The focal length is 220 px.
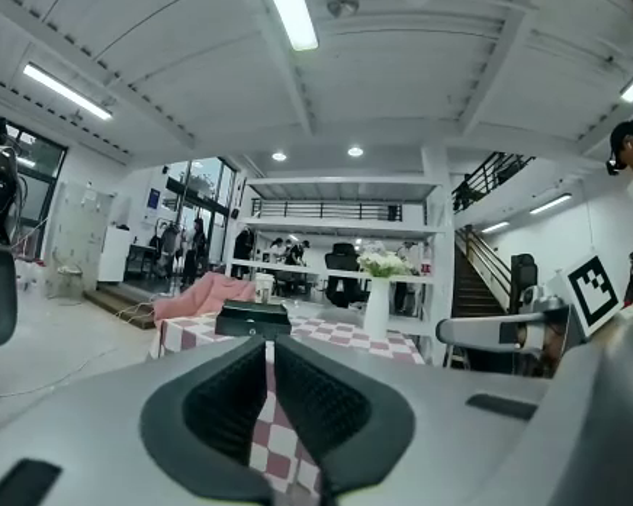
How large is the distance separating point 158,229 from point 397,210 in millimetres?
7631

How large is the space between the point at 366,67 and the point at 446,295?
236.4cm

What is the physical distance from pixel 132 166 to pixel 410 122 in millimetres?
5050

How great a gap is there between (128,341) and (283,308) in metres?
2.215

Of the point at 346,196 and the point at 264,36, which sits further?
the point at 346,196

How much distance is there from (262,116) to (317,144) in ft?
2.729

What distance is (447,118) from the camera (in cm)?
233.8

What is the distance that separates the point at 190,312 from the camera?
174.0 centimetres

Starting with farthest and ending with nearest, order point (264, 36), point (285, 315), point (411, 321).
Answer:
point (411, 321) > point (264, 36) > point (285, 315)

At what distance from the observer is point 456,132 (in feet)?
7.775

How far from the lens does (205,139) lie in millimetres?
2944

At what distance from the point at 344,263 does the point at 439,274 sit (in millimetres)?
1209

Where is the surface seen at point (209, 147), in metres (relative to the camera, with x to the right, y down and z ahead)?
(-1.646, -1.690, 2.951)

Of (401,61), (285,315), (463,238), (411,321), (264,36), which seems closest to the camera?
(285,315)

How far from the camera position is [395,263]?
2.873 feet

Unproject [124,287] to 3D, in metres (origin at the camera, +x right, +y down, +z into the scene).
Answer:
(-3.446, 0.737, 3.056)

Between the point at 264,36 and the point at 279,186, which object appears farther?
the point at 279,186

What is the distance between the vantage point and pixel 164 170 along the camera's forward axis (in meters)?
4.323

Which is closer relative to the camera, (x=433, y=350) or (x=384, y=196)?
(x=433, y=350)

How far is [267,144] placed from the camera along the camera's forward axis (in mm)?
2805

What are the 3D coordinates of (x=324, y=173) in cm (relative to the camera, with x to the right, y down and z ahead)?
(32.3, -264.3, 708.7)

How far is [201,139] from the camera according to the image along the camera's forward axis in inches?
116.41

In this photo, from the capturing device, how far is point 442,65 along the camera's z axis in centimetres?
159.6
